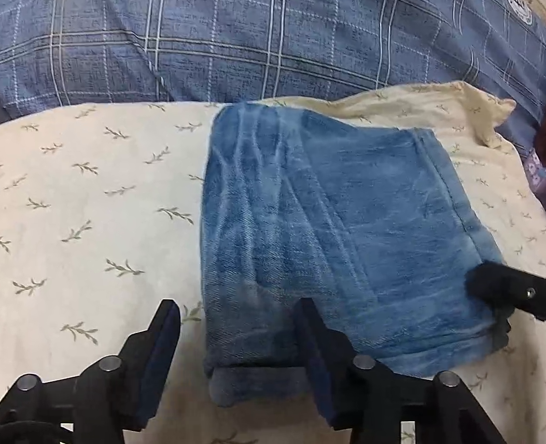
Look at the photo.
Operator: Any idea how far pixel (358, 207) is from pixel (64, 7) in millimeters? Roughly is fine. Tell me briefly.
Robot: Roughly 434 millimetres in a straight line.
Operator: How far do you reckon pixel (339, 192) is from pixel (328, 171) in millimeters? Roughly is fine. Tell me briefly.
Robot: About 19 millimetres apart.
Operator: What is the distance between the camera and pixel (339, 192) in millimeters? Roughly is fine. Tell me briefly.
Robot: Roughly 186 millimetres from the viewpoint.
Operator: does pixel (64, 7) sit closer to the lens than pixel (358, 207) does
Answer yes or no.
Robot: no
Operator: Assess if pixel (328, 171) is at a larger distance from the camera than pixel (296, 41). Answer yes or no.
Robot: no
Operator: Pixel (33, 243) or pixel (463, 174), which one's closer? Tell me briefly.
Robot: Pixel (33, 243), by the look of it.
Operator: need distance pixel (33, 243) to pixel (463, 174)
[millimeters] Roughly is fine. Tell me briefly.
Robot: About 499 millimetres, straight-line.
